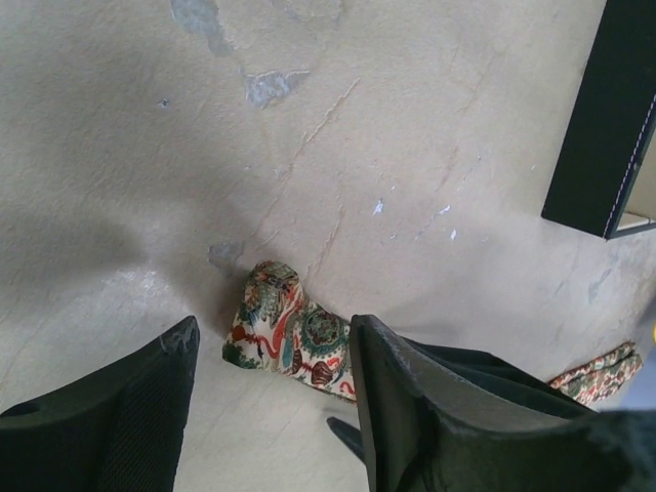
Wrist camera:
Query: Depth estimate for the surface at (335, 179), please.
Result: 8.0 inches
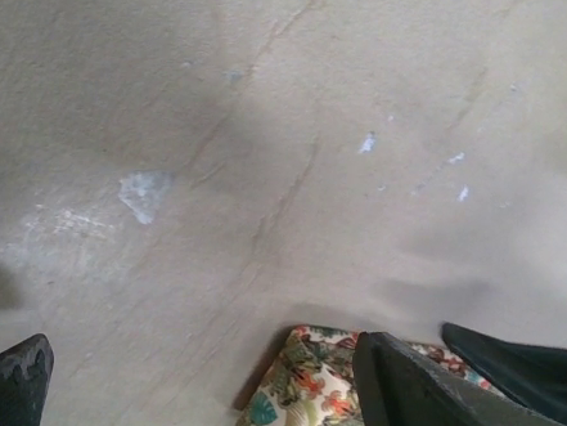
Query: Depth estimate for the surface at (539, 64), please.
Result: 9.6 inches
